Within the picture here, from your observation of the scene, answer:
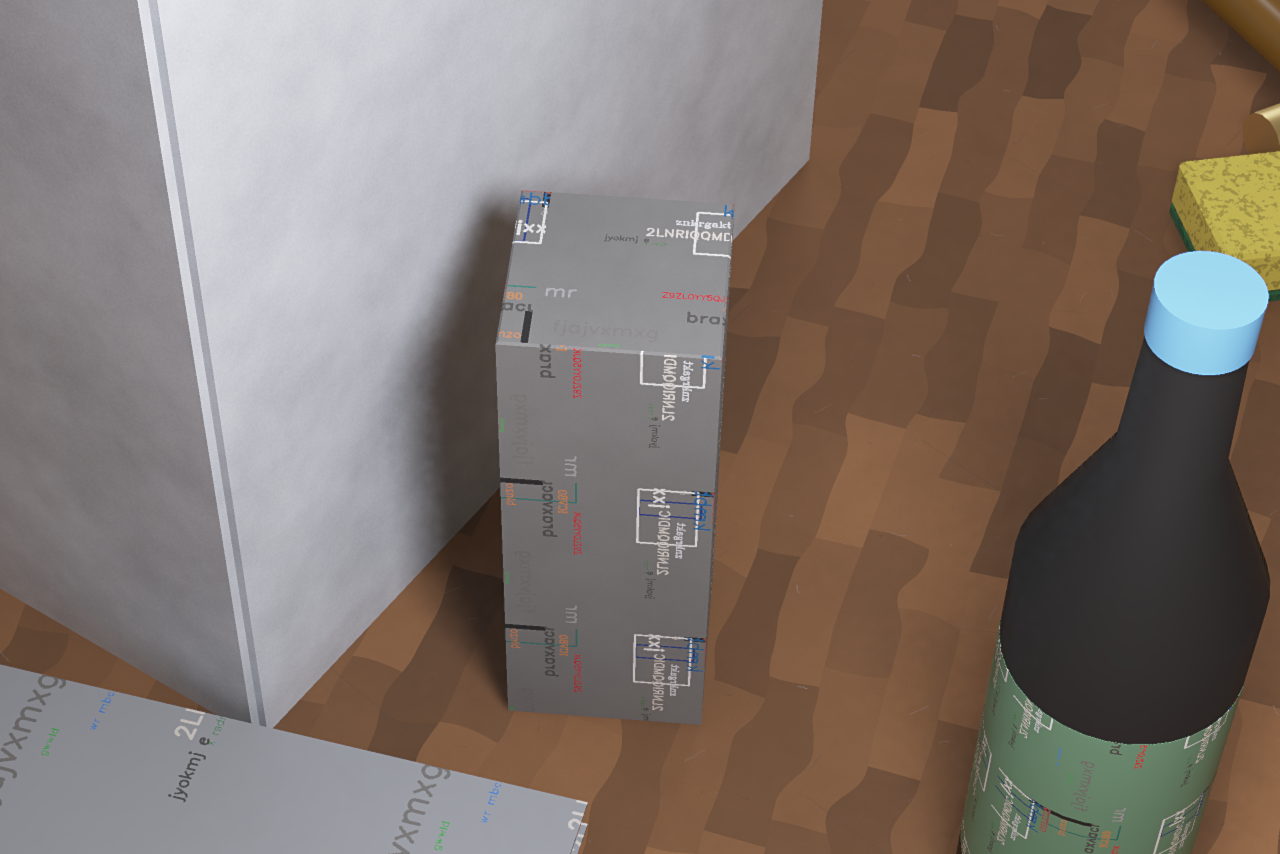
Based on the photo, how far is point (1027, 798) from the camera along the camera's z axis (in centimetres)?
79.8

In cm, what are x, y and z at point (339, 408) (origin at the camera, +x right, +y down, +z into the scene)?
(-10.4, -0.6, 88.3)

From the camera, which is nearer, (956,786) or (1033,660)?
(1033,660)

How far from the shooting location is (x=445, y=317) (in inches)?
36.31

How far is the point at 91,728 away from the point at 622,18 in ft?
1.064

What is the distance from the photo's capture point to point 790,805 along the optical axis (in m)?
0.923

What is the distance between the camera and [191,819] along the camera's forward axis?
89.7 centimetres

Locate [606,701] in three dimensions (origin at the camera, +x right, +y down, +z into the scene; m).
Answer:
(-0.012, 0.101, 0.940)

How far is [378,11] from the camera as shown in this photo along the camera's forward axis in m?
0.796

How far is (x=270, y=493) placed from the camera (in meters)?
0.866

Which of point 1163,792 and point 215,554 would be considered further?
point 215,554

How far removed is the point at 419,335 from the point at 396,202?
6.9 centimetres

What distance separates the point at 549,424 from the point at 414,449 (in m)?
0.125

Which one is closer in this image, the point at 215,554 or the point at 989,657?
the point at 215,554

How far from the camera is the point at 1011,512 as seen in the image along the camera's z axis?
102.1 cm

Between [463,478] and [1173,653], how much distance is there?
1.137ft

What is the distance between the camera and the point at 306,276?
82.6 cm

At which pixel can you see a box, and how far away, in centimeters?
(611, 451), 84.0 centimeters
